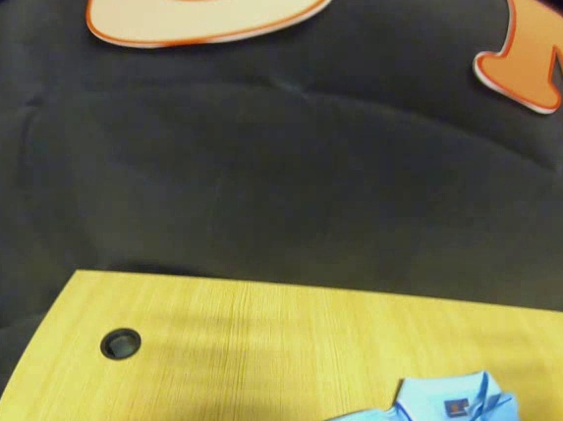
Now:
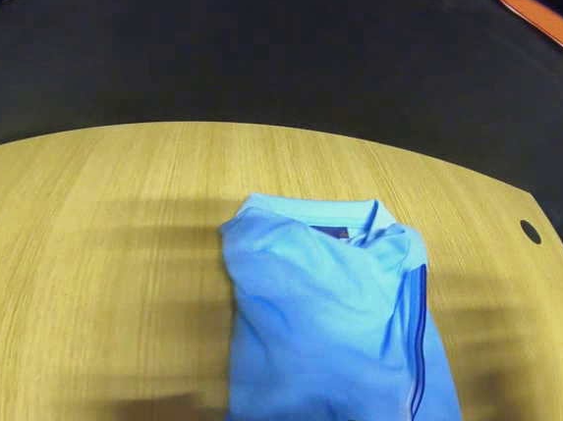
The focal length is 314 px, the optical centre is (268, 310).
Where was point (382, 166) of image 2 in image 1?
[476, 321]
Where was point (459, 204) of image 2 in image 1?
[530, 349]
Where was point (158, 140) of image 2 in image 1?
[314, 312]
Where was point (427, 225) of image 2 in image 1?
[513, 376]
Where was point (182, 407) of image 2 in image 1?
out of view
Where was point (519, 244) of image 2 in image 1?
out of view
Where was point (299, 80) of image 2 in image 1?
[427, 261]
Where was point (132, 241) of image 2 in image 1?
[329, 418]
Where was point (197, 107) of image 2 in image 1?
[344, 281]
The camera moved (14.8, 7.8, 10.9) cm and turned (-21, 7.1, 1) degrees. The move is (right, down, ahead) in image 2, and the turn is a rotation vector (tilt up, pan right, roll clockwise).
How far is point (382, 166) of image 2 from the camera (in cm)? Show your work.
Match in image 1: (476, 321)
Lens distortion: too large to triangulate
Depth ≈ 36.9 cm
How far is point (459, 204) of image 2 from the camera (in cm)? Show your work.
Match in image 1: (530, 349)
Lens distortion: too large to triangulate
Depth ≈ 36.7 cm
